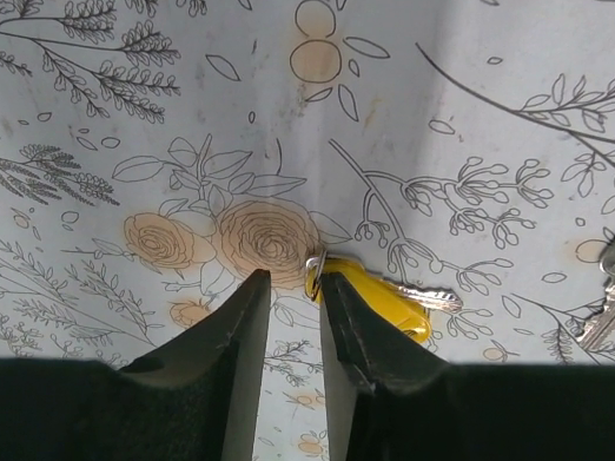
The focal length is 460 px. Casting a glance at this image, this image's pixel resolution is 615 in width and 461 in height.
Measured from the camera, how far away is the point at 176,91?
124 mm

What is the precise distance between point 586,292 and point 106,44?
0.155 m

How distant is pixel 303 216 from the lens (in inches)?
5.62

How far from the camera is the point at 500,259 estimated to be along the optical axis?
138mm

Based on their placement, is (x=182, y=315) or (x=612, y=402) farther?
(x=182, y=315)

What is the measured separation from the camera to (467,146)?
4.62 inches

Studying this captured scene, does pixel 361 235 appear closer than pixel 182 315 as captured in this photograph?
Yes

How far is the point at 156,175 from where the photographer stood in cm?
14.4

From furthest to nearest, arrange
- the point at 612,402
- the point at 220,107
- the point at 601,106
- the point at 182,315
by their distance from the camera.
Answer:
the point at 182,315
the point at 220,107
the point at 601,106
the point at 612,402

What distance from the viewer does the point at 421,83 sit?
109 millimetres

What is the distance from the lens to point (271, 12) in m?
0.106

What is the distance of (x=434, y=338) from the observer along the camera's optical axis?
16.6 centimetres

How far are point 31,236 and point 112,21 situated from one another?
101 millimetres

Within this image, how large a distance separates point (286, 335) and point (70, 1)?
0.132 meters

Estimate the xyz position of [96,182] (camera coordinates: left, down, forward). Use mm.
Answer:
(71, -16, 151)

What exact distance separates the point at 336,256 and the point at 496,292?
0.052m

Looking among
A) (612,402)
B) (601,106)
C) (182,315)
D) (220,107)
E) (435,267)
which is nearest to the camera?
(612,402)

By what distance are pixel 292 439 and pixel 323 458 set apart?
2.2 cm

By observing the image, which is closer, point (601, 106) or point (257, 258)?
point (601, 106)

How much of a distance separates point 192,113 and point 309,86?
35mm

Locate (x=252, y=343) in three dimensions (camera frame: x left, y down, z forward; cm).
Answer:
(1.2, 2.5, 10.0)

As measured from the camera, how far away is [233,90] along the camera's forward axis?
0.395 feet

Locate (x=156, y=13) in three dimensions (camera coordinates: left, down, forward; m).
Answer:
(0.037, -0.054, 0.111)
